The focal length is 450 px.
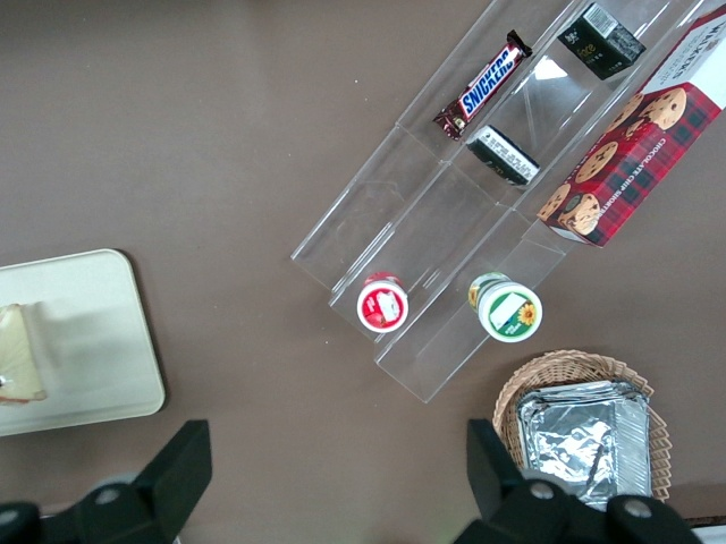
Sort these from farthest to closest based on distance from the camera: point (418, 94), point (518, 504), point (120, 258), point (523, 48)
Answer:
point (120, 258) > point (418, 94) > point (523, 48) > point (518, 504)

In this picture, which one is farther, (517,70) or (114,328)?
(114,328)

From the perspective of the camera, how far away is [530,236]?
0.49m

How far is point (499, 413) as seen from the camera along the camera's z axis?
623 mm

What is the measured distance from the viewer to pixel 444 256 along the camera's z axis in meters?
0.62

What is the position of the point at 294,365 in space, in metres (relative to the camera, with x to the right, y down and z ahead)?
(-0.111, 0.142, 0.660)

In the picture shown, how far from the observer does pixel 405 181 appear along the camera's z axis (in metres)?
0.61

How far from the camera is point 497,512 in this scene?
9.6 cm

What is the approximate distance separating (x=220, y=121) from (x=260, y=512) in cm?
58.8

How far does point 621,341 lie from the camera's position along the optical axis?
0.63 meters

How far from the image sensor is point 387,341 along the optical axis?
621mm

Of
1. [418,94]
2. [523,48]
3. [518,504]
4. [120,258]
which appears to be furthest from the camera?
[120,258]

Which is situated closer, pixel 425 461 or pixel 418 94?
pixel 418 94

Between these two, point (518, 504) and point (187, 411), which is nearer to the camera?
point (518, 504)

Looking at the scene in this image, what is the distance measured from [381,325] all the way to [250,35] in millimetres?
417

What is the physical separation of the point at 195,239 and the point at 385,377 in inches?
13.18

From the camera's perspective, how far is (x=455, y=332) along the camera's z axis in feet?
1.93

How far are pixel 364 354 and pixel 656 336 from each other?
407 millimetres

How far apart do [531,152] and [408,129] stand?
162 mm

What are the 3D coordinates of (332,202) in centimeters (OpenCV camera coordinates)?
(-5.1, -9.1, 61.6)

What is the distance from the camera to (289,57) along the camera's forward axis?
58.3cm

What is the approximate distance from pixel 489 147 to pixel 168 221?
17.45 inches

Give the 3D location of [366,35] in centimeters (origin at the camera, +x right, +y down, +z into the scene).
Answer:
(-0.4, -29.7, 57.5)
